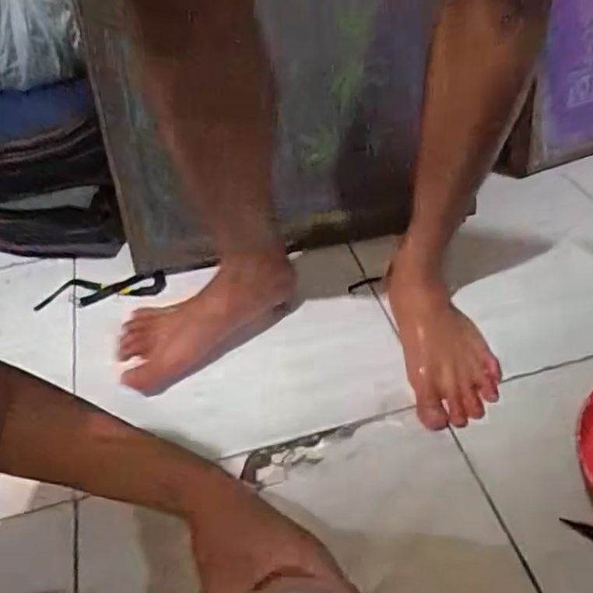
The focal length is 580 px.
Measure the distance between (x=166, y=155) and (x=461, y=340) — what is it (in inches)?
16.81

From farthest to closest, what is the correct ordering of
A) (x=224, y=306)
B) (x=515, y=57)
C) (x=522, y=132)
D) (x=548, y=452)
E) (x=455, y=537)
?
(x=522, y=132) → (x=224, y=306) → (x=548, y=452) → (x=455, y=537) → (x=515, y=57)

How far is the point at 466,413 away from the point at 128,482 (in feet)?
1.28

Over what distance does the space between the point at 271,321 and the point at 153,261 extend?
0.681ft

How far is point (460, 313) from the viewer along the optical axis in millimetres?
734

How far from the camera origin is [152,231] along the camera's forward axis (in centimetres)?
80.5

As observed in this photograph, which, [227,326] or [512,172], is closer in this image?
[227,326]

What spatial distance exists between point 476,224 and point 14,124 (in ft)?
2.29

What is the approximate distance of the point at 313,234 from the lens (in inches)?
33.75

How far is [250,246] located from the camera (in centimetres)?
78.7

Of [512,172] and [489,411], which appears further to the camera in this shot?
[512,172]

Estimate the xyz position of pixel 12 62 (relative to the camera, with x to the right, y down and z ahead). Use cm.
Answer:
(-38.0, -31.3, 75.3)

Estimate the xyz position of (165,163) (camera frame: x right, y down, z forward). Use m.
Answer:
(-0.168, -0.171, 0.734)

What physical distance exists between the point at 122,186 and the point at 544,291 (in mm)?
569

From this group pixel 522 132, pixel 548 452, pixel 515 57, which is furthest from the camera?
pixel 522 132

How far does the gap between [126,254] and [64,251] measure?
0.301 ft

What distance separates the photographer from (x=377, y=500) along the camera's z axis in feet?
1.91

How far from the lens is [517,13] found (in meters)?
0.44

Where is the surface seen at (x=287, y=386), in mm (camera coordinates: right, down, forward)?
(-11, 105, 696)

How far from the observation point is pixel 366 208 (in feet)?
2.72

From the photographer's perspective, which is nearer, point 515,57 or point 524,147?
point 515,57

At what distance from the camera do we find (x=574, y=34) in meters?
0.79

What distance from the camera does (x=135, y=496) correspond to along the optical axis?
408 mm
